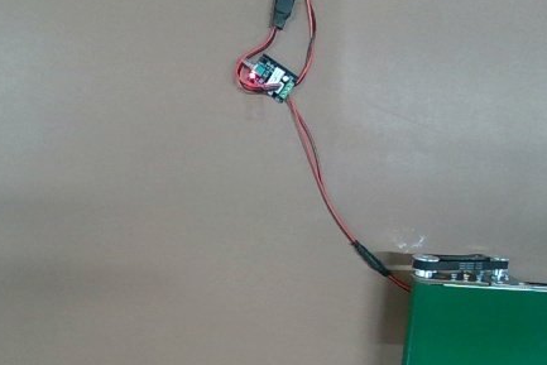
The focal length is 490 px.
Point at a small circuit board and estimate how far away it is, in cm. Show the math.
Location: (267, 72)
Opposite edges: (254, 65), (290, 90)
Size in the image = sqrt((290 - 254)^2 + (90 - 65)^2) = 44 px
True size ≈ 5.0 cm
Depth = focal length * true size / size in the image = 490 * 5.0 / 44 = 55.7 cm
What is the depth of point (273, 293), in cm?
60.1
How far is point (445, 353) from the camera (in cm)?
54.7
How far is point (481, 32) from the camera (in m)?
0.56
